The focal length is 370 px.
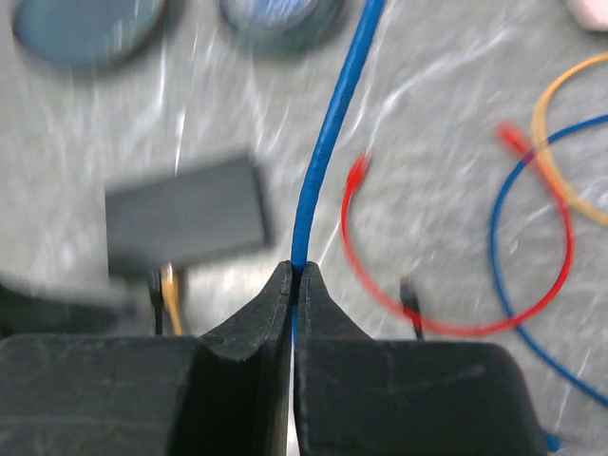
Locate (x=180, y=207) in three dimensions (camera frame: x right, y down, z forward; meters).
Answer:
(-0.128, -0.018, 0.364)

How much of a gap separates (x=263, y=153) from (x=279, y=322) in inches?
12.81

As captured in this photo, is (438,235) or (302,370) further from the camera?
(438,235)

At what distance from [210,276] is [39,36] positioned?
0.390 metres

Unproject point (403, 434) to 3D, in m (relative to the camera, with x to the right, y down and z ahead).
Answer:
(0.007, 0.016, 0.029)

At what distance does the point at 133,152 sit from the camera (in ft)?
1.378

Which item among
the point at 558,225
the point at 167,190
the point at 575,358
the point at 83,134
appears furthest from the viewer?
the point at 83,134

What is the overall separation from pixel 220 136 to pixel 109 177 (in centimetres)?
13.5

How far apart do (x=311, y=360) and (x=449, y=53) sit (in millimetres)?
435

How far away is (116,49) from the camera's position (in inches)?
17.78

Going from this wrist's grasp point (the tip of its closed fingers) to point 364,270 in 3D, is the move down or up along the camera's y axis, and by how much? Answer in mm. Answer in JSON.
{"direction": "down", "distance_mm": 23}

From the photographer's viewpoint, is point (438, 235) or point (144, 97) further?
point (144, 97)

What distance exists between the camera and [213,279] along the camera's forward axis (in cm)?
36.7

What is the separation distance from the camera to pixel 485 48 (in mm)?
388

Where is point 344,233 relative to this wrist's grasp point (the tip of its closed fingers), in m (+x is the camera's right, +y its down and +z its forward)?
(0.036, -0.012, 0.206)

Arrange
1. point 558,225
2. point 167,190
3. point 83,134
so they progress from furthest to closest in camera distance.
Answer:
point 83,134 > point 167,190 > point 558,225

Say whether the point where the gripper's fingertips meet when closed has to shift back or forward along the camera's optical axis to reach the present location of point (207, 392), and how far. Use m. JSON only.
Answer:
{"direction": "back", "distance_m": 0.111}

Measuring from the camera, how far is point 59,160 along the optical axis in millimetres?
433

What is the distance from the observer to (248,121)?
40.8 cm

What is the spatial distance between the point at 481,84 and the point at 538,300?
21.9 centimetres

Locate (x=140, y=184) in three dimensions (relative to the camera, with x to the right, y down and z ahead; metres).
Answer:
(-0.174, -0.042, 0.378)

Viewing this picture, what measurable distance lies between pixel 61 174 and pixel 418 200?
1.310 feet

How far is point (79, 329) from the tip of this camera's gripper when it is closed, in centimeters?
20.5

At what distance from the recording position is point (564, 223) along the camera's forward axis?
331 mm

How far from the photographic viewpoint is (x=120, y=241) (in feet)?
1.197

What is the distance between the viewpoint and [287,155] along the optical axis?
1.279ft

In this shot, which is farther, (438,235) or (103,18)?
(103,18)
